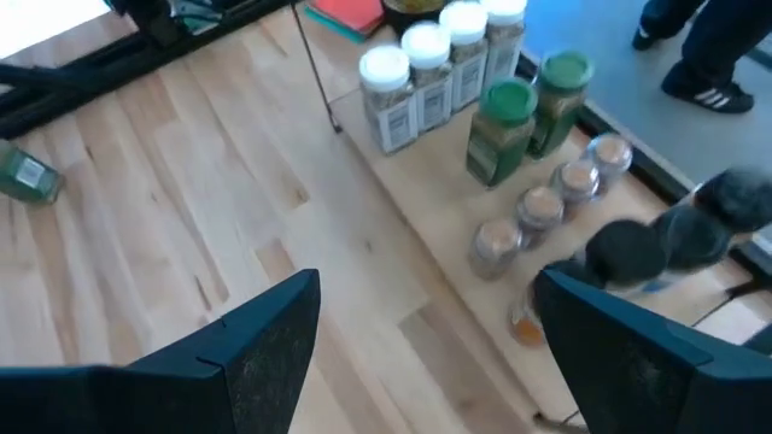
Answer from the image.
**Question:** To centre the green lid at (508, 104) in the shot, which way should the camera pan, left or right?
Options: left | right
**Answer:** right

**Question:** To line the spice jar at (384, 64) up horizontally with the green lid in the image, which way should it slide, right or left?
Options: left | right
**Answer:** right

